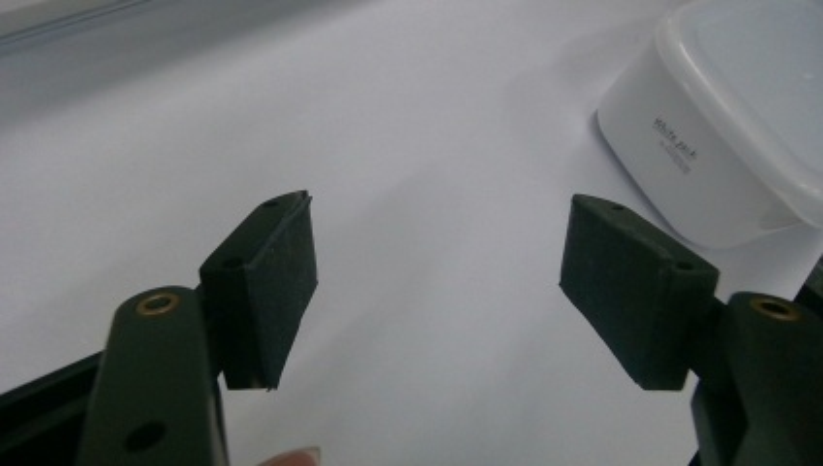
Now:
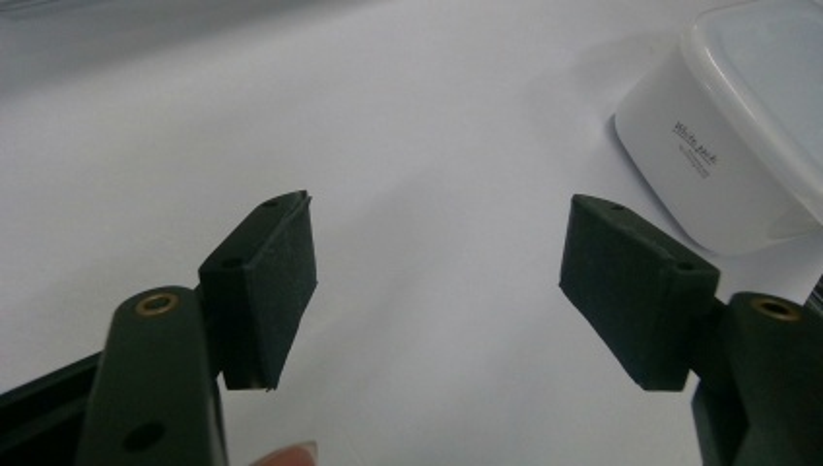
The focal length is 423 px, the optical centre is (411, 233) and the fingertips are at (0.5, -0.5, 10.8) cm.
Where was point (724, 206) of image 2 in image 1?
[707, 201]
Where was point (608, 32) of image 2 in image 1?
[586, 28]
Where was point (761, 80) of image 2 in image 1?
[738, 73]
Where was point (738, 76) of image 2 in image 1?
[713, 71]
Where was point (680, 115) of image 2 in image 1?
[659, 111]
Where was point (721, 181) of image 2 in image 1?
[701, 176]
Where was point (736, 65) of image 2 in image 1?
[712, 59]
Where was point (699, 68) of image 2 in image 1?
[675, 65]
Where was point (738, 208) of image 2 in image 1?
[720, 203]
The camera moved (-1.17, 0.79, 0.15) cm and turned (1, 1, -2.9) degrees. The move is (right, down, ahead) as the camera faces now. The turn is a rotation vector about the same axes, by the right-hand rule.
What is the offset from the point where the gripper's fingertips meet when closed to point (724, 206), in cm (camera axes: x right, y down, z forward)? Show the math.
Match in image 1: (707, 201)
Lens distortion: small
Without the rotation = (707, 201) rotated by (-1, -1, 2.9) degrees = (697, 223)
Shift in x = 697 - 724 = -27 px
Pixels from centre = 697 - 411 = 286 px
Depth = (focal length * move right - pixels from centre * move ahead) / shift = (423 * (-1.17) - 286 * 0.15) / (-27) = (-494.91 - 42.9) / (-27) = -537.81 / (-27) = 19.9 cm
Right of the camera ~ 14.9 cm
Down from the camera ~ -1.3 cm
Offset = (right, down, depth) - fingertips = (14.9, -1.3, 19.9) - (0.5, -0.5, 10.8) = (14.4, -0.8, 9.1) cm
Between the fingers? no
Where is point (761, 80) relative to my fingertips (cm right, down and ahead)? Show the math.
Match in image 1: (738, 73)
Lens distortion: small
Without the rotation = (738, 73) rotated by (-1, -1, 2.9) degrees = (732, 100)
Shift in x = 732 - 761 = -29 px
Pixels from centre = 732 - 411 = 321 px
Depth = (focal length * move right - pixels from centre * move ahead) / shift = (423 * (-1.17) - 321 * 0.15) / (-29) = (-494.91 - 48.15) / (-29) = -543.06 / (-29) = 18.7 cm
Right of the camera ~ 15.7 cm
Down from the camera ~ -6.8 cm
Offset = (right, down, depth) - fingertips = (15.7, -6.8, 18.7) - (0.5, -0.5, 10.8) = (15.2, -6.3, 7.9) cm
Between the fingers? no
